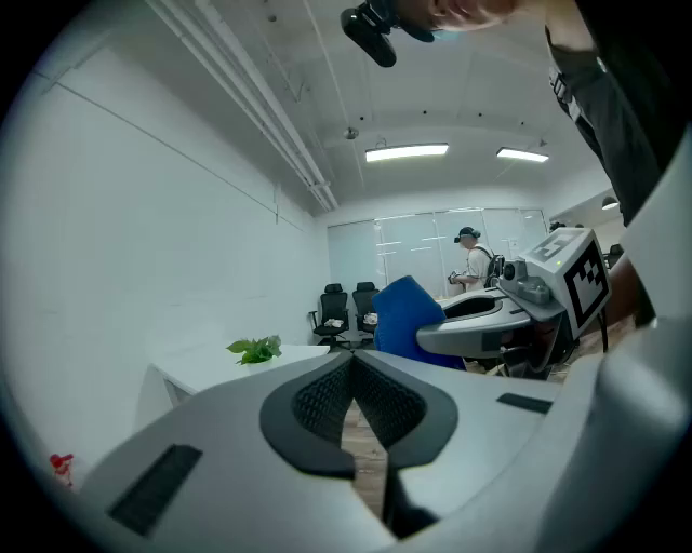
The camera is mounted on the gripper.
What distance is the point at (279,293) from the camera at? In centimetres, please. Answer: around 184 cm
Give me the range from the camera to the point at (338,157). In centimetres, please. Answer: around 247 cm
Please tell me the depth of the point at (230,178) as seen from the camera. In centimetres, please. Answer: around 116 cm
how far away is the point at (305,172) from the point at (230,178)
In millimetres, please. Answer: around 986 mm
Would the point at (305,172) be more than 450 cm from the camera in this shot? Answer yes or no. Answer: no
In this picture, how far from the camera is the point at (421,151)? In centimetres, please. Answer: around 166 cm
